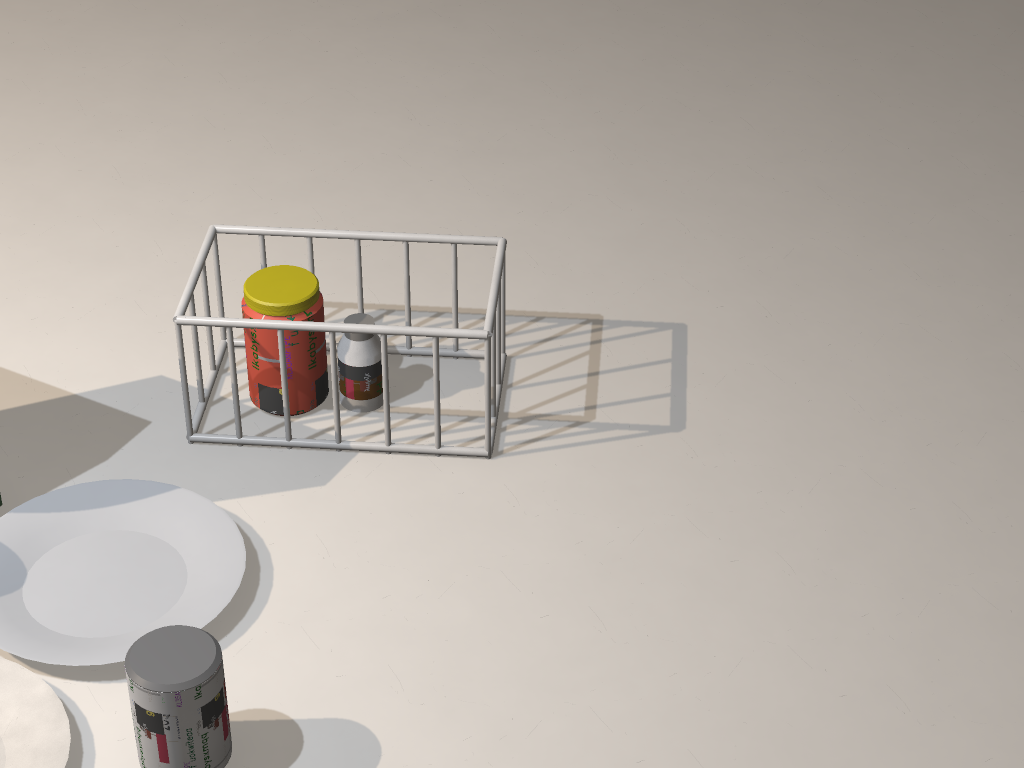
Q: I'd like the distance from the camera to the bottle at x=360, y=368. Report lengths in m. Just the number.
A: 1.94
Q: What's the range from the camera to the plate at x=112, y=568? Report lengths in m. Just the number.
A: 1.78
Q: How far is it from the jar at x=301, y=347 over to point x=69, y=722? Report lengths in m. Just the number.
A: 0.46
Q: What's the front-to-back distance from point x=10, y=710 to point x=920, y=451, relative to the camera? Report lengths in m. Just the number.
A: 0.30
